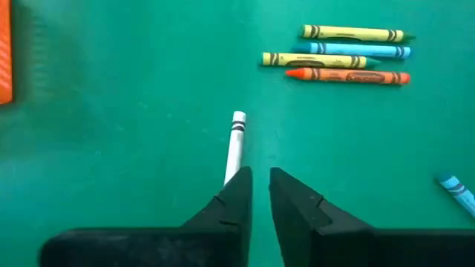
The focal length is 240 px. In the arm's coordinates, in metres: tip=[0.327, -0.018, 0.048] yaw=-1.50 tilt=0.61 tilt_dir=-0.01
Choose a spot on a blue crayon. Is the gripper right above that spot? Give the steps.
Blue crayon: pixel (399, 52)
Going straight down, the gripper lands at: (250, 184)
Offset right in the image ≈ 0.113 m
Offset up in the image ≈ 0.098 m
Image right, in the arm's axes = (cos(yaw), sin(yaw)) = (cos(-1.50), sin(-1.50)) = (0.071, -0.997)
Image up, in the arm's axes = (-sin(yaw), cos(yaw)) = (0.997, 0.071)
Move = offset right × image right + offset up × image up = 0.113 × (0.071, -0.997) + 0.098 × (0.997, 0.071) = (0.106, -0.106) m
New position = tip + move = (0.327, -0.018) + (0.106, -0.106) = (0.433, -0.124) m
Distance to move = √(0.106² + (-0.106)²) = 0.150 m
Lined up (within 0.02 m)? 0.150 ≥ 0.02, so no
